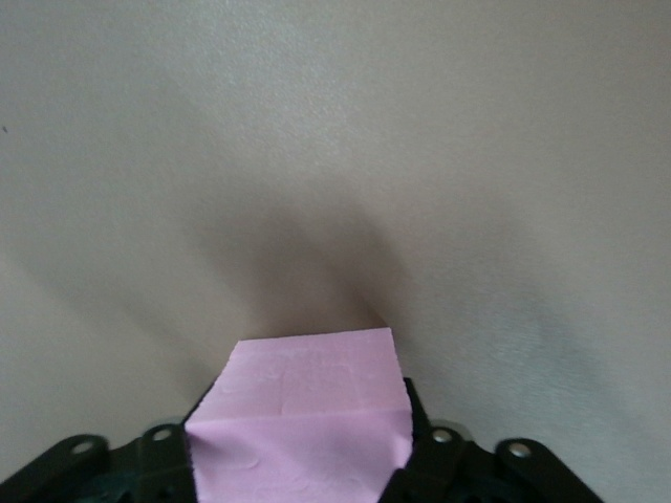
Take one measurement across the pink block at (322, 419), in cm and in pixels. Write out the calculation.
Actual size ≈ 6.4 cm
Endpoints: (188, 432), (409, 412)
Size in pixels = √((409 - 188)² + (432 - 412)²) = 222 px
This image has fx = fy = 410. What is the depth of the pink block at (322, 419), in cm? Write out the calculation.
Depth = focal length × actual size / size in pixels = 410 × 6.4 / 222 = 11.8 cm
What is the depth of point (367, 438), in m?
0.115
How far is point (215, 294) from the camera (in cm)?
16.6
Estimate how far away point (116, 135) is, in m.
0.155
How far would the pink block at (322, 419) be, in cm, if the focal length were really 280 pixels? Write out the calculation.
Depth = focal length × actual size / size in pixels = 280 × 6.4 / 222 = 8.1 cm
